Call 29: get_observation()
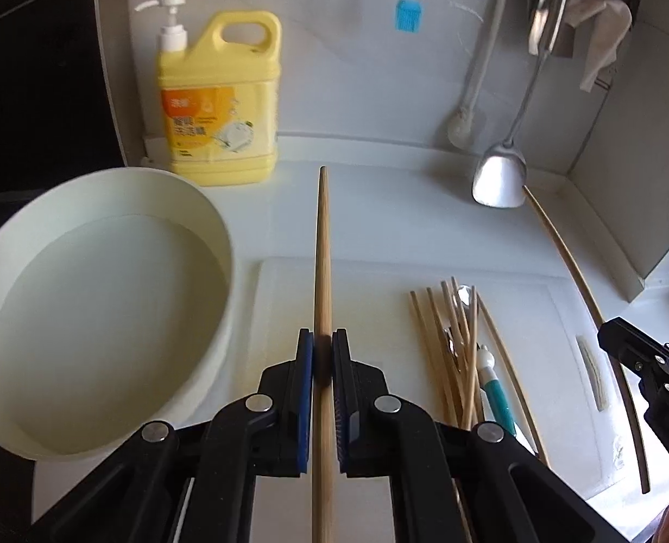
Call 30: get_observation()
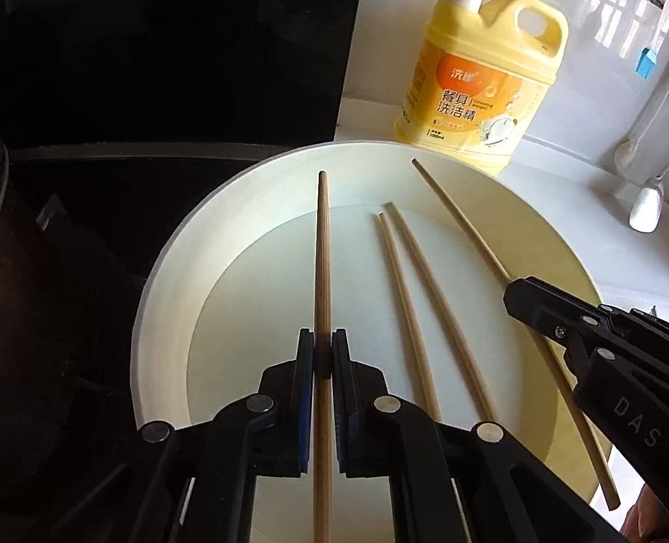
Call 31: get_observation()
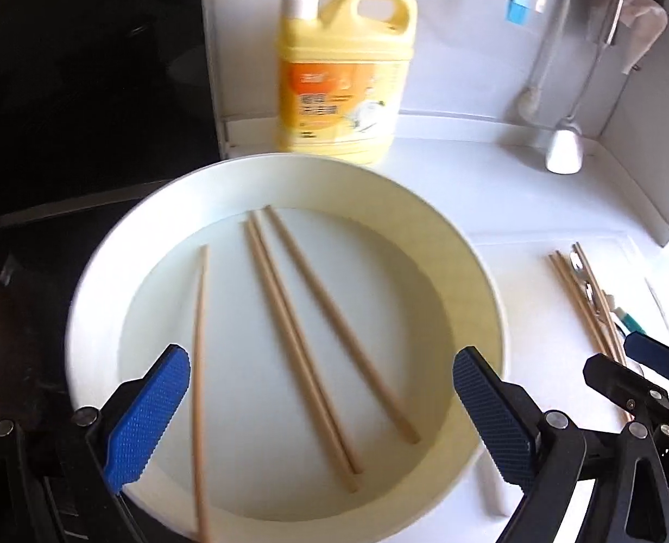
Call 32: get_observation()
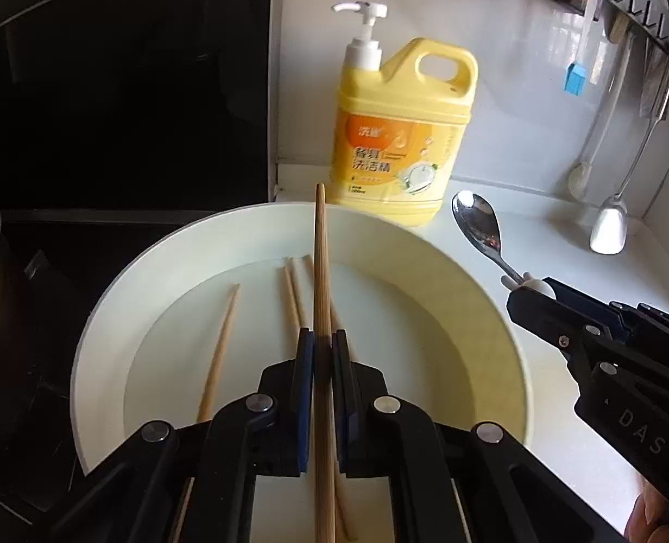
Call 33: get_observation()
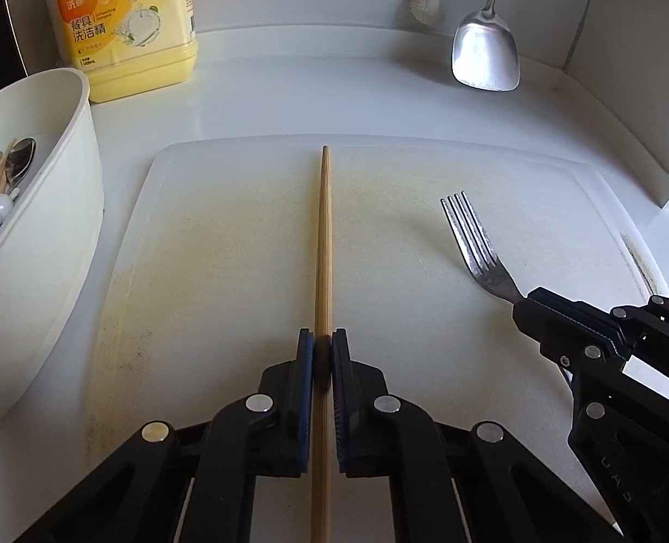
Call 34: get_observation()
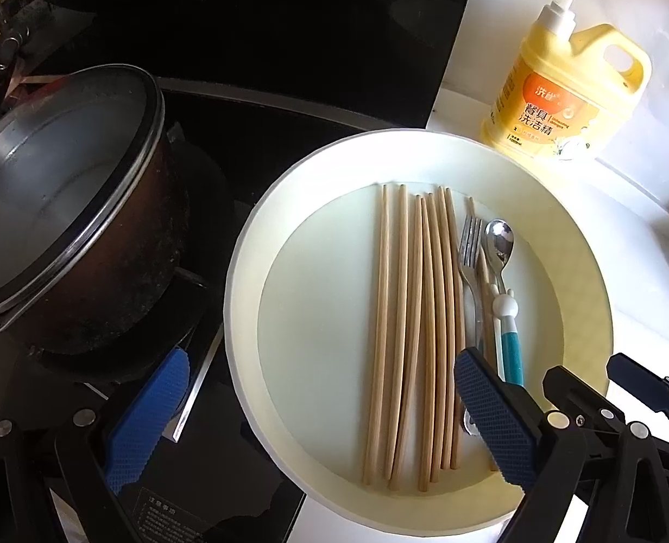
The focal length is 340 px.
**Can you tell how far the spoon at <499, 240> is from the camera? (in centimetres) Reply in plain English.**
About 26.3 cm.

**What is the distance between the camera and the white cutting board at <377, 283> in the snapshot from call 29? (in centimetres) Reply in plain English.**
I'd estimate 32.2 cm.

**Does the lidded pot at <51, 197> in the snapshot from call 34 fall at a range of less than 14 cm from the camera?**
no

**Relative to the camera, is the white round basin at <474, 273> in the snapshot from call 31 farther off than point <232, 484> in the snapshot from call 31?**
yes

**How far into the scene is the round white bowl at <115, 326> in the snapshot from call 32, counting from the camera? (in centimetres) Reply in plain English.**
19.7 cm from the camera.

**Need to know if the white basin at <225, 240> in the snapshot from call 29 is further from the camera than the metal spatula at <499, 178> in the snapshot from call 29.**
no

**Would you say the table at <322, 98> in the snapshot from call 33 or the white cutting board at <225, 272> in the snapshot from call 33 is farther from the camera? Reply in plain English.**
My answer is the table.

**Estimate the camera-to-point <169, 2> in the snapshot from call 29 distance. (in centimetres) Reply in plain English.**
Roughly 22.0 cm.

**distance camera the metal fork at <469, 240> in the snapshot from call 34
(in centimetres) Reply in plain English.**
26.8 cm, roughly.

